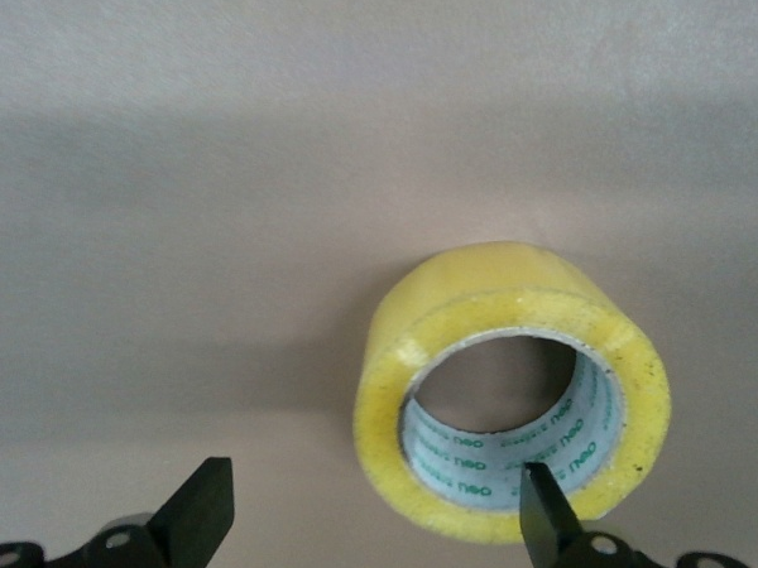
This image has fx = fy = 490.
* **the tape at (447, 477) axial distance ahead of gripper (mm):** 34
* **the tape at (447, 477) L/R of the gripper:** right
